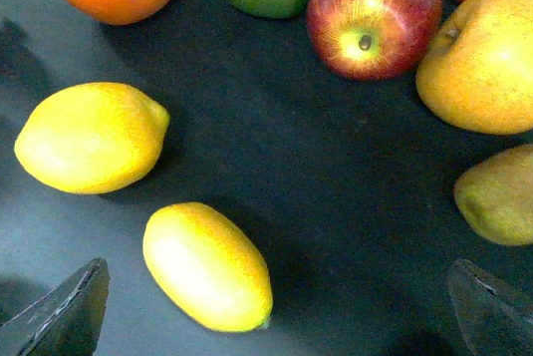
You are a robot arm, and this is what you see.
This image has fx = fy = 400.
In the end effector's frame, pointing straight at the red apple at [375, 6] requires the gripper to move up.
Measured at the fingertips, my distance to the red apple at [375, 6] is 0.192 m.
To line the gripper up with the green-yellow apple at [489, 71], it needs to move 0.127 m to the right.
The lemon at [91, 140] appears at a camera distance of 0.215 m.
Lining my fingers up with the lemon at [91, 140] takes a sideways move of 0.091 m to the left.
